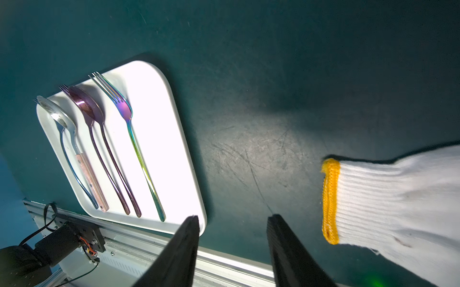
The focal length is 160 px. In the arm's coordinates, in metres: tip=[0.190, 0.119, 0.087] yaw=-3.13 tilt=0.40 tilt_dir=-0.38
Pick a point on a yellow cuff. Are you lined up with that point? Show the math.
Yellow cuff: pixel (330, 203)
Where the gripper would land: (263, 168)
Offset right in the image ≈ 0.062 m
Offset up in the image ≈ -0.016 m
Image right, in the arm's axes = (cos(yaw), sin(yaw)) = (cos(-3.13), sin(-3.13)) = (-1.000, -0.012)
Image up, in the arm's axes = (-sin(yaw), cos(yaw)) = (0.012, -1.000)
Move = offset right · image right + offset up · image up = 0.062 · (-1.000, -0.012) + (-0.016) · (0.012, -1.000) = (-0.062, 0.015) m
New position = tip + move = (0.190, 0.119) + (-0.062, 0.015) = (0.128, 0.134) m
Distance to move = √((-0.062)² + 0.015²) = 0.064 m
Lined up (within 0.02 m)? 0.064 ≥ 0.02, so no
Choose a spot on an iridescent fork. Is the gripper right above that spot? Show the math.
Iridescent fork: pixel (129, 124)
Where the gripper would land: (263, 168)
Offset right in the image ≈ -0.181 m
Offset up in the image ≈ 0.029 m
Image right, in the arm's axes = (cos(yaw), sin(yaw)) = (cos(-3.13), sin(-3.13)) = (-1.000, -0.012)
Image up, in the arm's axes = (-sin(yaw), cos(yaw)) = (0.012, -1.000)
Move = offset right · image right + offset up · image up = -0.181 · (-1.000, -0.012) + 0.029 · (0.012, -1.000) = (0.181, -0.027) m
New position = tip + move = (0.190, 0.119) + (0.181, -0.027) = (0.371, 0.092) m
Distance to move = √(0.181² + (-0.027)²) = 0.183 m
Lined up (within 0.02 m)? 0.183 ≥ 0.02, so no
